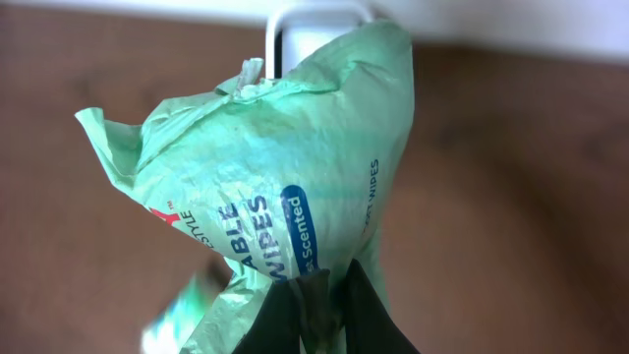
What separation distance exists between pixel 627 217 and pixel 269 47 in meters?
0.33

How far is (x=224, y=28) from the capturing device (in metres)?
0.35

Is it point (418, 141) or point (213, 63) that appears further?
point (213, 63)

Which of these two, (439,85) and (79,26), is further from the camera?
(79,26)

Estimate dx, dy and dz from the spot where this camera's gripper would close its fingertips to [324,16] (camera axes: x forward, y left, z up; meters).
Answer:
(0.148, -0.010, 0.157)

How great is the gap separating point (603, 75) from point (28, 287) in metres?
0.60

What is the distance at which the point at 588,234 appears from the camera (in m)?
0.27

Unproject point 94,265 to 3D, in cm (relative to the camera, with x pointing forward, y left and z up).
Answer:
(31.9, 21.9, -9.1)

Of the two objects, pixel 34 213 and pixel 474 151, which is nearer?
pixel 474 151

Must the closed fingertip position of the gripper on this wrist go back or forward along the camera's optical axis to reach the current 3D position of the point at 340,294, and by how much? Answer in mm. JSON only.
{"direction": "back", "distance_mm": 22}

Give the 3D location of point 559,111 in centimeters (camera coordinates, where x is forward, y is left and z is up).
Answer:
(29.3, -23.0, 5.9)

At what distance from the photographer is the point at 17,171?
350mm

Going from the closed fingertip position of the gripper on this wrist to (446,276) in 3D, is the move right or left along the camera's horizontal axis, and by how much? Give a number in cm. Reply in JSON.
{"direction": "right", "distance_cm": 11.9}

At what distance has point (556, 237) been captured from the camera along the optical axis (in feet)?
0.90

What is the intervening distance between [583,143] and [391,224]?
0.616 ft

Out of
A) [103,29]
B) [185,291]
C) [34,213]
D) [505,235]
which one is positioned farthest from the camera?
[103,29]

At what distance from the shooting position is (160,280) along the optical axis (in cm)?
30.9

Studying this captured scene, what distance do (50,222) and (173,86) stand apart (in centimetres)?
19.4

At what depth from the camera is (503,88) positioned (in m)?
0.30

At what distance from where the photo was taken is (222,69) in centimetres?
34.4

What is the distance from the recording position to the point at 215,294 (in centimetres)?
30.0

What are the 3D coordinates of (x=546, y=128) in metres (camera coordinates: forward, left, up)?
(0.292, -0.217, 0.044)

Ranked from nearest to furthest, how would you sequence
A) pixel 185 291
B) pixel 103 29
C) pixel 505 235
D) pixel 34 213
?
pixel 505 235, pixel 185 291, pixel 34 213, pixel 103 29

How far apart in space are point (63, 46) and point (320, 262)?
45.6 cm

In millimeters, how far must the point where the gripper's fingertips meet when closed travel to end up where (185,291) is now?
253

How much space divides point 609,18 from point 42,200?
1.822ft

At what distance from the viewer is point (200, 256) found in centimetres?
30.9
